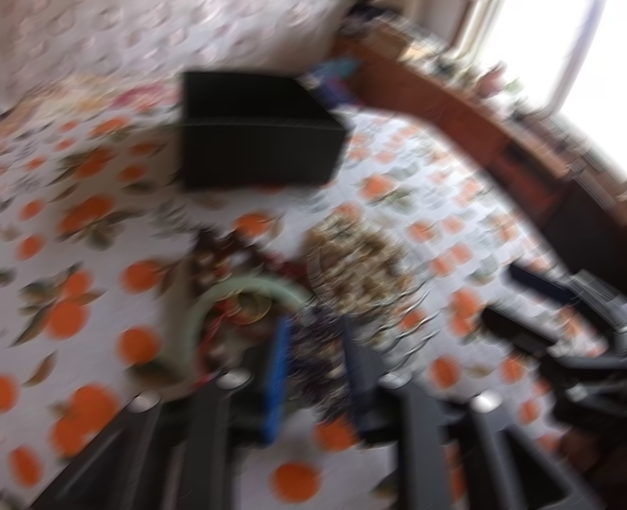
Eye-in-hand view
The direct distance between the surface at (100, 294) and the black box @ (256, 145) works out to 0.14 m.
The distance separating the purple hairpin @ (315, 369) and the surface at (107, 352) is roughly 0.10 m.
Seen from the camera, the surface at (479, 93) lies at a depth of 1.26 m.
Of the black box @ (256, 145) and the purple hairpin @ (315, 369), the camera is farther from the black box.
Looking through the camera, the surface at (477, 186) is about 0.36 m away.
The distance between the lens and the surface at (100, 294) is 0.13 m.
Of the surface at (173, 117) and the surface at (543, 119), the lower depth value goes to the surface at (173, 117).
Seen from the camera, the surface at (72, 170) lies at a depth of 0.18 m.
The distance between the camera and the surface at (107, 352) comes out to 0.12 m.
